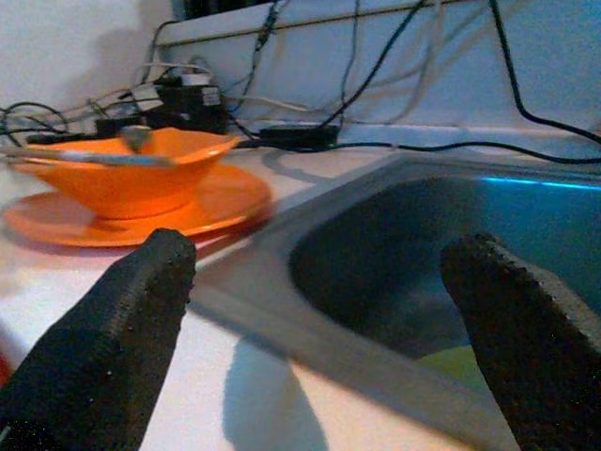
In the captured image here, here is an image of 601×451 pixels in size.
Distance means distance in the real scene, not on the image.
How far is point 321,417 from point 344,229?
0.756 ft

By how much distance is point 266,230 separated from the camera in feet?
0.988

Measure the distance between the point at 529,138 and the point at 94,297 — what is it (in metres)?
0.527

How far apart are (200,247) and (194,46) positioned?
2.165 ft

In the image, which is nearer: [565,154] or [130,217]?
[130,217]

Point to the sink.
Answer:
(394, 255)

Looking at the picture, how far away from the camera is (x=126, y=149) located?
401 millimetres

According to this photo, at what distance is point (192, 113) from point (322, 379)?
2.152ft

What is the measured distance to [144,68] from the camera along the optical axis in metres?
0.833

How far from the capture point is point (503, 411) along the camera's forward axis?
0.077 m

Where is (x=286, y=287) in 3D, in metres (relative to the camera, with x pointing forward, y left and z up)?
(0.222, 0.009, -0.041)

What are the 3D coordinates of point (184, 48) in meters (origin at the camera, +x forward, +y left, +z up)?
(0.811, 0.253, 0.368)

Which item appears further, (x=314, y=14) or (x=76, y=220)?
(x=314, y=14)

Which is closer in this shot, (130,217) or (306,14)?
(130,217)

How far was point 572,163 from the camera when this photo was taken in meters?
0.441

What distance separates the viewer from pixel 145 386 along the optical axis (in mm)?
70

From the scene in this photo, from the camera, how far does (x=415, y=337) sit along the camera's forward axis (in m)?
0.425

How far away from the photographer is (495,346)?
80 millimetres
